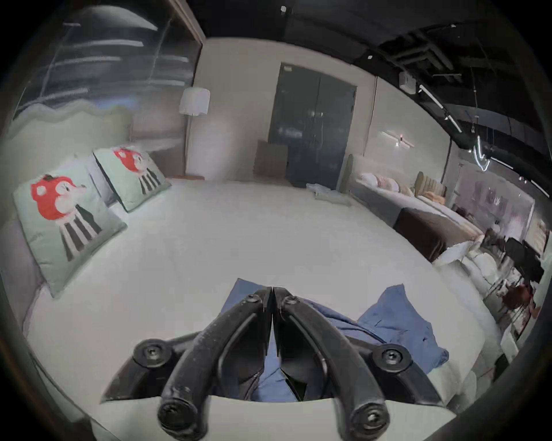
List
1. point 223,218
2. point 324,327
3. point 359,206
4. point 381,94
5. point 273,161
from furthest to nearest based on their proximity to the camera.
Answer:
point 381,94
point 273,161
point 359,206
point 223,218
point 324,327

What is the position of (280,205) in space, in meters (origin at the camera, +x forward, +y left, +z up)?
(0.899, -0.022, 0.081)

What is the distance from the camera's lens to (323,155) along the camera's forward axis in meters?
2.732

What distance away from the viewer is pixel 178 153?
2035 mm

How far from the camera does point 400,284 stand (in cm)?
44.0

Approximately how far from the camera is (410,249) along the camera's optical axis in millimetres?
677

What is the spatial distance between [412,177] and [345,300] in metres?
4.513

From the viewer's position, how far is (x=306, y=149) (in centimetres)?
264.6

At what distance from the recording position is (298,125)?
243.4 centimetres

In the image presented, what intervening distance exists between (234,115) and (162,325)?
8.992 ft

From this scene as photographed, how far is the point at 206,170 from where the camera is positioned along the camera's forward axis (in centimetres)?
246.3

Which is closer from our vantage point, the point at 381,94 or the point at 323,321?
the point at 323,321

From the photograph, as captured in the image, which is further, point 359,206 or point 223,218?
point 359,206

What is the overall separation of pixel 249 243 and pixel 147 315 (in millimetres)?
378

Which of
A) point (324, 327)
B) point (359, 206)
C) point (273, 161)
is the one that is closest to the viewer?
point (324, 327)

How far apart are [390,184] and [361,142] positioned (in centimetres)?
98.1

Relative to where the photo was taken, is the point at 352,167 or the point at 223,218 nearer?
the point at 223,218

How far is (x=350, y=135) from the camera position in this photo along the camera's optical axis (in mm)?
2598

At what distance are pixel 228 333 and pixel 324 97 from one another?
319.8 centimetres

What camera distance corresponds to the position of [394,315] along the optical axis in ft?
1.022

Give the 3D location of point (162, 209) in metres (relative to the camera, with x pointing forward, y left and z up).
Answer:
(0.657, 0.540, 0.053)

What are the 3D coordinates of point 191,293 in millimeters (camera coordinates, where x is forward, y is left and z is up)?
(327, 200, -172)

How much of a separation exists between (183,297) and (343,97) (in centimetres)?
340.0
